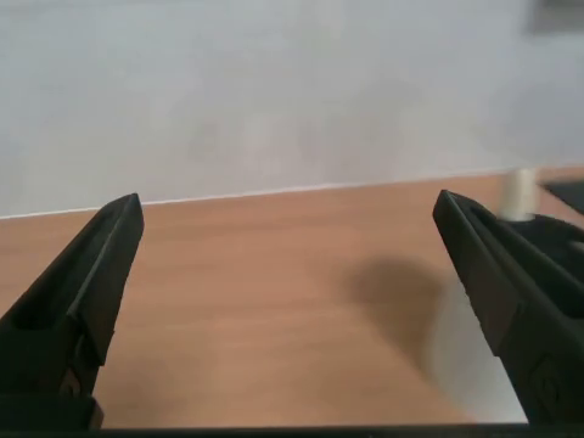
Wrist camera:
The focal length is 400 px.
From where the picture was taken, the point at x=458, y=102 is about 832mm away.
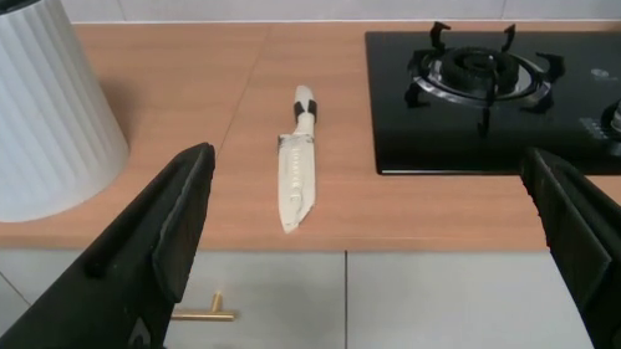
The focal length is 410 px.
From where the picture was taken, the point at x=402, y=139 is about 473mm away.
